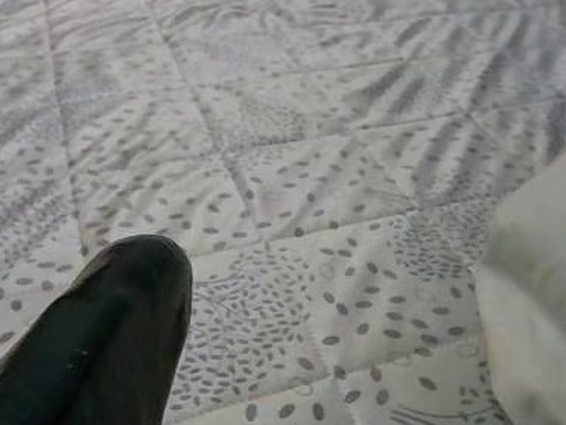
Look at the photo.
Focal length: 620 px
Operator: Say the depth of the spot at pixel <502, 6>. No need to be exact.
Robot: 65 cm
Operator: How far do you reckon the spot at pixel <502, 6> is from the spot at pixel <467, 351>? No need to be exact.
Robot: 49 cm
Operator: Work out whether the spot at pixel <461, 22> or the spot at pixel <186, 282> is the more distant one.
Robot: the spot at pixel <461, 22>
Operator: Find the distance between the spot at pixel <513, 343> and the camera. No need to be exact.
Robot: 26 cm
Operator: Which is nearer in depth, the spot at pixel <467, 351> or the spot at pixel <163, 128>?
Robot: the spot at pixel <467, 351>
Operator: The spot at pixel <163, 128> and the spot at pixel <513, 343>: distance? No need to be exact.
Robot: 29 cm
